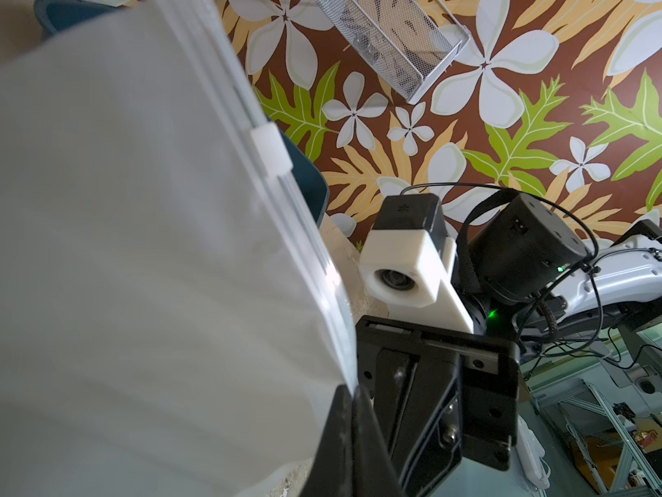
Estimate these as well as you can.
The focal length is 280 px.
The range from the camera to the surface at column 450, row 366 is 5.6 in.
Measured from the camera, the surface at column 289, row 69 sits behind the surface at column 555, row 18 by 7.2 in.
The camera sees the surface at column 469, row 50 at a depth of 19.8 in.
